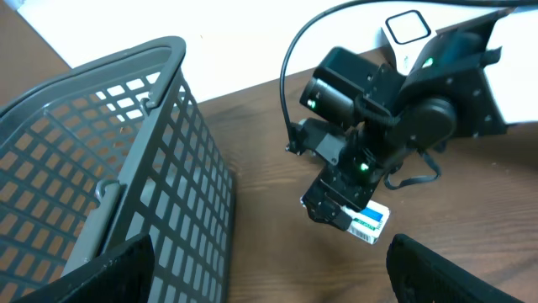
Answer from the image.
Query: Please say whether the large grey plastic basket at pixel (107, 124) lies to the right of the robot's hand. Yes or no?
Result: No
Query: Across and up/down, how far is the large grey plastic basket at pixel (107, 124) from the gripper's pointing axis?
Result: 27.0 cm left, then 8.5 cm down.
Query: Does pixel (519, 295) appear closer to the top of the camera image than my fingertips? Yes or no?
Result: No.
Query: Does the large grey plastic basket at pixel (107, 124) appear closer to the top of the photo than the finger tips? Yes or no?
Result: Yes.
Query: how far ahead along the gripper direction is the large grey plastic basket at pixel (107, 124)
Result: About 34.8 cm.
